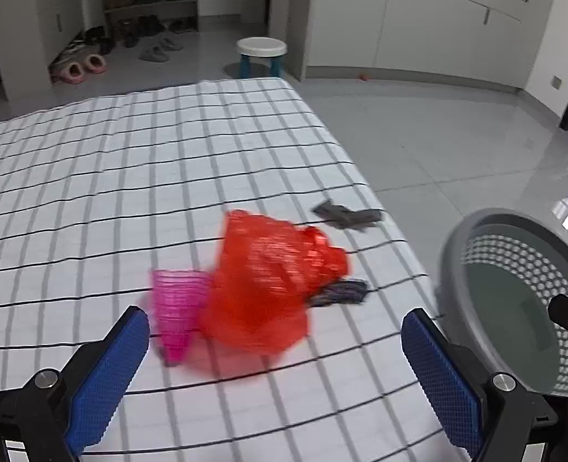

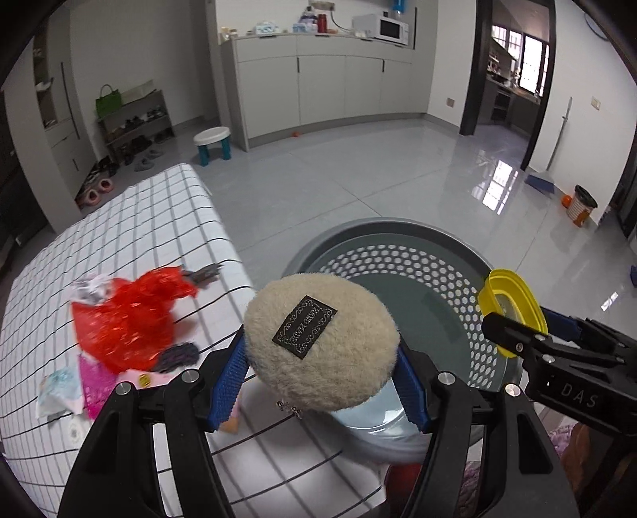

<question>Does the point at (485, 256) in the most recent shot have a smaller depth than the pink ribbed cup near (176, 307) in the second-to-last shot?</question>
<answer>no</answer>
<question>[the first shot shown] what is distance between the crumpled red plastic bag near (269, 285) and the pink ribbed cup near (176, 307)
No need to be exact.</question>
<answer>roughly 10cm</answer>
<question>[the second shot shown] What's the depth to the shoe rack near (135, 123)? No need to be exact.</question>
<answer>roughly 169cm</answer>
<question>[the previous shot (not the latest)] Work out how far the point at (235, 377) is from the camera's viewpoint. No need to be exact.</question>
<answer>roughly 24cm</answer>
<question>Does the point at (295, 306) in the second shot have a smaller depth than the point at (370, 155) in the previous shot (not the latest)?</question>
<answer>yes</answer>
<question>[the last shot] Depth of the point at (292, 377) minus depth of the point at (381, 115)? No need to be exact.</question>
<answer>roughly -183cm</answer>
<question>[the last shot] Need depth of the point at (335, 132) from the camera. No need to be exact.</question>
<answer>roughly 172cm</answer>
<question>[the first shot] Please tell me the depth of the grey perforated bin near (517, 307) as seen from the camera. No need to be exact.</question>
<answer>roughly 41cm</answer>
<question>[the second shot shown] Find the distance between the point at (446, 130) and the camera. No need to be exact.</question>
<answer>roughly 201cm</answer>
